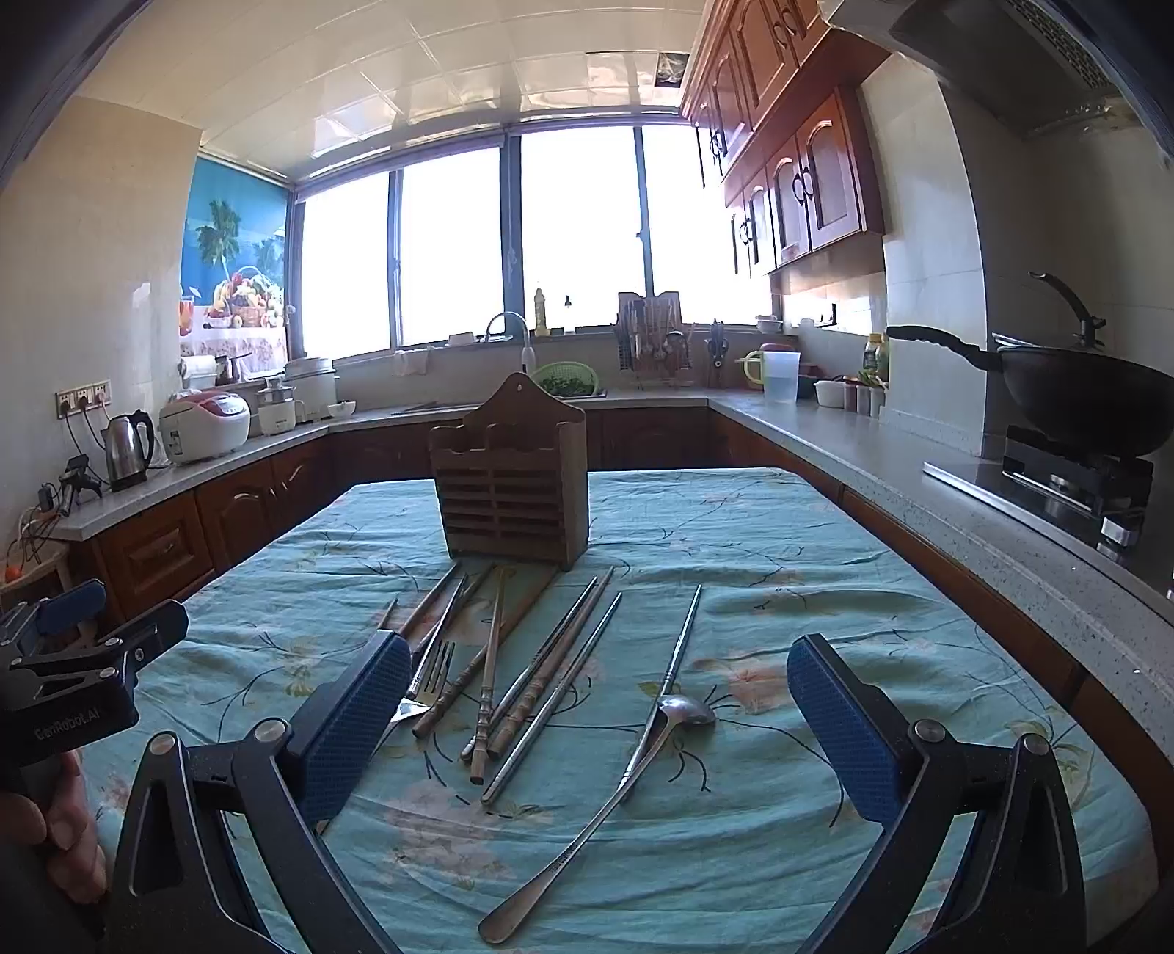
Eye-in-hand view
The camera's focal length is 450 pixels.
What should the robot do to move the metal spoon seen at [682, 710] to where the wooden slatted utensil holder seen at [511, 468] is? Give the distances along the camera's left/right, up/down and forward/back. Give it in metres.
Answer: Left 0.126 metres / up 0.147 metres / forward 0.181 metres
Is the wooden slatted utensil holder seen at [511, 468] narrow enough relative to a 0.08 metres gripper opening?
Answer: No
